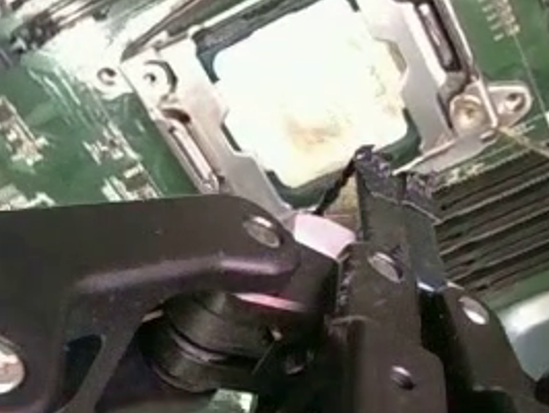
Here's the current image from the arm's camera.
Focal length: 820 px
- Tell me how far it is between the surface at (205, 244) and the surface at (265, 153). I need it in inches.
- 4.8 inches.
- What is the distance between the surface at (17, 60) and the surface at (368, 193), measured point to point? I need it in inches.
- 4.6 inches.
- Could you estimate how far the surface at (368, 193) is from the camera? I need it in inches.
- 5.9 inches.
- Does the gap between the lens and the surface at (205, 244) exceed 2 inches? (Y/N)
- Y.
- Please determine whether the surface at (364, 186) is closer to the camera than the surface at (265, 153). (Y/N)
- Y.
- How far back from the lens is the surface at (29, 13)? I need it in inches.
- 8.4 inches.
